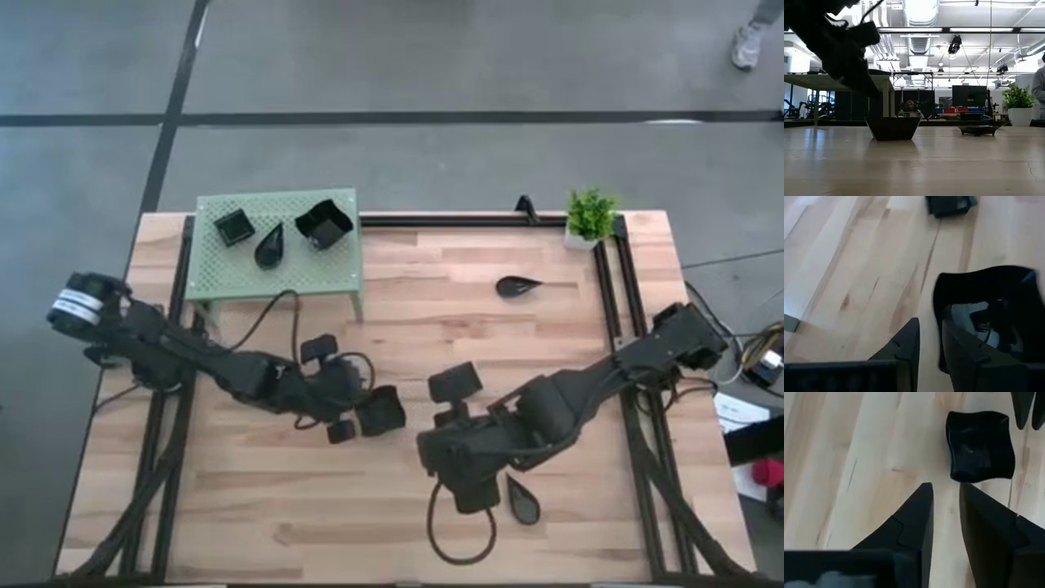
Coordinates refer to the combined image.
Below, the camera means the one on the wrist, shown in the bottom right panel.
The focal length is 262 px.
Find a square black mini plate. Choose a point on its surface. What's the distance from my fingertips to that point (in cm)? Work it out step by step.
Where the fingertips would meet: at (952, 497), depth ≈ 10.9 cm
Square black mini plate: at (981, 455), depth ≈ 34.4 cm
Forward = object depth - fingertip depth = 34.4 - 10.9 = 23.5 cm
Right of the fingertips ≈ 6.1 cm
Down from the fingertips ≈ -1.4 cm
Straight-line distance = √(forward² + right² + down²) = √(23.5² + 6.1² + (-1.4)²) = 24.3 cm
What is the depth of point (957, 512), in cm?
33.5
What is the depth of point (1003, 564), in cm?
6.3
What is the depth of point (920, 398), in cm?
34.8
